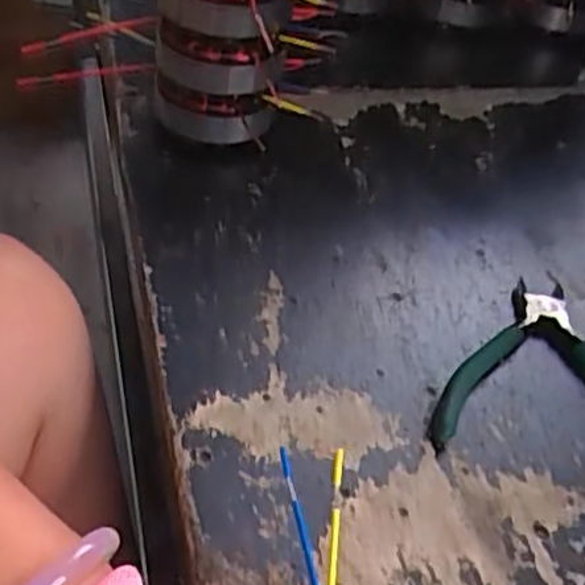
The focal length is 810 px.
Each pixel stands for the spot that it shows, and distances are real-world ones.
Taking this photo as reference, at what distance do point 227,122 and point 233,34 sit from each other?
0.064 m

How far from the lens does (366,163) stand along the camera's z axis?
23.53 inches

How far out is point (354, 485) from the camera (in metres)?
0.399

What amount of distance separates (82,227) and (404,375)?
1.189m

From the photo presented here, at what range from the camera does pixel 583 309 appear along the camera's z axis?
51.5 cm

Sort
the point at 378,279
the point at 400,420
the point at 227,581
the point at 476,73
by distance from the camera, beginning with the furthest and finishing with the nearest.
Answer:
the point at 476,73
the point at 378,279
the point at 400,420
the point at 227,581

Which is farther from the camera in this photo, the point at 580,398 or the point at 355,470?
the point at 580,398

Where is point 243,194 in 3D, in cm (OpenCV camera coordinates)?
(-3.4, -6.6, 55.3)

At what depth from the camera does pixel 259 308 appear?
1.536 ft

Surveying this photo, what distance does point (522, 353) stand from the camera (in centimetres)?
48.1

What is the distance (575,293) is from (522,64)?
338mm

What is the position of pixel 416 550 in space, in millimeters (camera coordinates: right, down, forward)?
(56, 118, 376)

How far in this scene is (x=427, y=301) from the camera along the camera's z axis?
19.62 inches

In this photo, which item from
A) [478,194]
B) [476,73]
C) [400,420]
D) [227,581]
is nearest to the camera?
[227,581]

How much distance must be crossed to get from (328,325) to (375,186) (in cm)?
15.3

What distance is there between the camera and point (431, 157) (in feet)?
2.025

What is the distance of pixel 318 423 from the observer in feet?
1.381

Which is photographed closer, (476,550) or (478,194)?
(476,550)

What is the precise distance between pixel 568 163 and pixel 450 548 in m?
0.368

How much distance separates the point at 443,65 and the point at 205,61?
0.976ft

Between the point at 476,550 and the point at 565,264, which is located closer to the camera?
the point at 476,550

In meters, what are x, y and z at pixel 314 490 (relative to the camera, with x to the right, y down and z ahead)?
(0.011, 0.096, 0.392)

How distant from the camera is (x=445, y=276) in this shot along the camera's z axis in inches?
20.44
